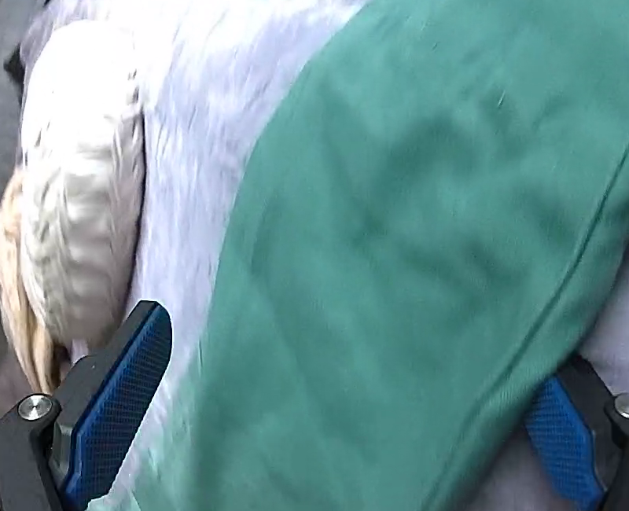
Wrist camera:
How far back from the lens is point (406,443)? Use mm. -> 115 millimetres, roughly.
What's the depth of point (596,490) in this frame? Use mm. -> It's 62 millimetres away.
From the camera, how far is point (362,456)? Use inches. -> Approximately 5.0 inches.
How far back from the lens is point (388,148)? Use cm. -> It's 12.4 centimetres away.
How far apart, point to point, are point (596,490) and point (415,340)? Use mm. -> That's roughly 62 millimetres.
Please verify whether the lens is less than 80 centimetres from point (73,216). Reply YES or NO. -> YES
